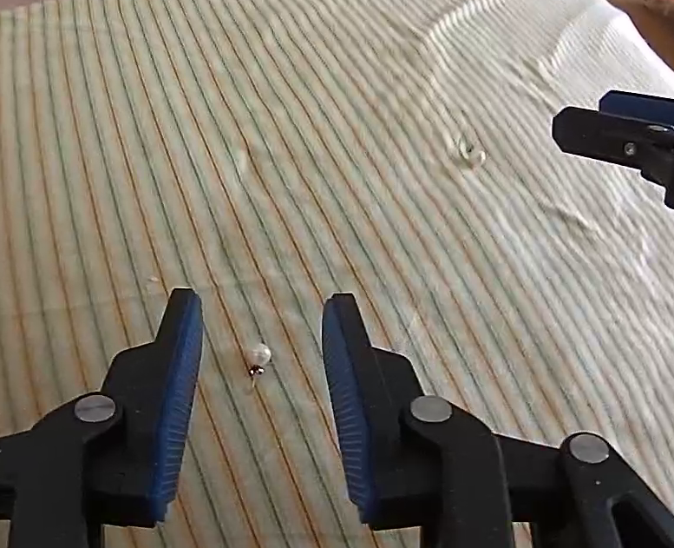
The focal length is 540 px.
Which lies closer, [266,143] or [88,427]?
[88,427]

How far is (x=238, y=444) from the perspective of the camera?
17.7 cm

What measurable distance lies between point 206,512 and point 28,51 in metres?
0.247

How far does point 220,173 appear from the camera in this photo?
231 millimetres

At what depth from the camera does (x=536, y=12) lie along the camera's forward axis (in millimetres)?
396

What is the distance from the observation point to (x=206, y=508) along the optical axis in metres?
0.163

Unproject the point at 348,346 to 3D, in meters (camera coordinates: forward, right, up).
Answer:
(0.102, 0.002, -0.014)

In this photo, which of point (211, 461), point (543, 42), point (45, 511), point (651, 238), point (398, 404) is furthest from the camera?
point (543, 42)

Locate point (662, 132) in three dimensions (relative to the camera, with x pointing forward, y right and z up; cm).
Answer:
(16.4, 12.0, 4.4)

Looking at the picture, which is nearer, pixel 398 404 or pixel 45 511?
pixel 45 511

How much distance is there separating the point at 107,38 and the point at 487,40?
0.854ft

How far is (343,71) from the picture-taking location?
289 millimetres

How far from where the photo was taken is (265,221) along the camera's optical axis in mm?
225

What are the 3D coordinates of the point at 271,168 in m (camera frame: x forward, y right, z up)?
(0.240, -0.030, 0.048)

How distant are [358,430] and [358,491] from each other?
0.011 metres

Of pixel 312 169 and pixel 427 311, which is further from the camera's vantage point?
pixel 312 169

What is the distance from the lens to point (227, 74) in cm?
26.6

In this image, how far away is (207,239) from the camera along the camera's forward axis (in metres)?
0.212

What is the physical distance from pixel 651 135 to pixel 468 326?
10.8 centimetres

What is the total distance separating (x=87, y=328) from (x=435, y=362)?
0.135 m

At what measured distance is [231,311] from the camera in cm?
20.1

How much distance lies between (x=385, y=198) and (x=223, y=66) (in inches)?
4.51

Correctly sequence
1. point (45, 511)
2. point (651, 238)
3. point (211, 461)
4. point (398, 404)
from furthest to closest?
point (651, 238), point (211, 461), point (398, 404), point (45, 511)
